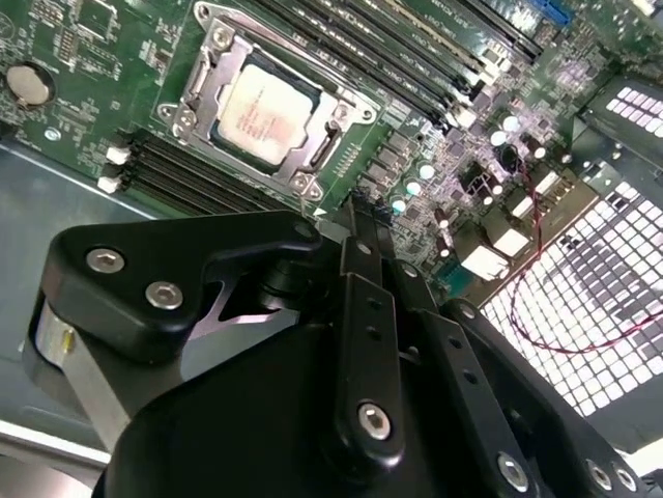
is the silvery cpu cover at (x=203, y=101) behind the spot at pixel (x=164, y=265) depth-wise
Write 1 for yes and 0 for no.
1
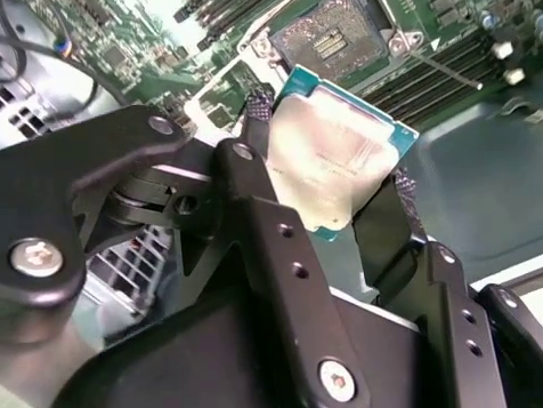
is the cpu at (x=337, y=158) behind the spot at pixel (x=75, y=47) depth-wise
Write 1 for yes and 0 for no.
0
